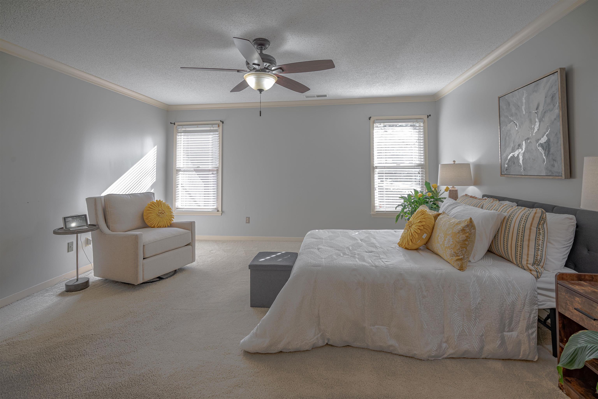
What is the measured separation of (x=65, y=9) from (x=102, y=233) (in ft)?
7.24

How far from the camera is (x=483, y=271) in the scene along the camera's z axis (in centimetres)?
196

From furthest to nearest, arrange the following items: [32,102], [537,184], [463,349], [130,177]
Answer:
[130,177] → [32,102] → [537,184] → [463,349]

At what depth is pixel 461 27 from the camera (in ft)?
8.69

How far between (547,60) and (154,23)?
3.49m

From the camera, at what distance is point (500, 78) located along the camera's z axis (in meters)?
3.12

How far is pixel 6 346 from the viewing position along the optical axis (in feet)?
6.86

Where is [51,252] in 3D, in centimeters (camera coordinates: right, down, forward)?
(-291, 62, 333)

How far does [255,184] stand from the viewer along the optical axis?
5.39m

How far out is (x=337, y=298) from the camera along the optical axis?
6.56 ft

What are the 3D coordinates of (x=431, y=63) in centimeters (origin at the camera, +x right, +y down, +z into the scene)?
(164, -168, 351)

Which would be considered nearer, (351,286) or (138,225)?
(351,286)

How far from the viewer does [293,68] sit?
8.75 ft

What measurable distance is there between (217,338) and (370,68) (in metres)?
3.50

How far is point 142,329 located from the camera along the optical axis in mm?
2334

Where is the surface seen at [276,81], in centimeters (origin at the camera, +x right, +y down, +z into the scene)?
(-23, -123, 296)

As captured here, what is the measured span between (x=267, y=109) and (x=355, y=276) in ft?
13.5

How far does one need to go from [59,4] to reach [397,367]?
3.69 m

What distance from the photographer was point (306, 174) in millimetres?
5281

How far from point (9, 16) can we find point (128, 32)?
0.88 m

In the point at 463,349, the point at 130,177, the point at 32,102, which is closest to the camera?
the point at 463,349

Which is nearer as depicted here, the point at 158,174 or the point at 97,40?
the point at 97,40

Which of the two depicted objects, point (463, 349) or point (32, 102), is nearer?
point (463, 349)
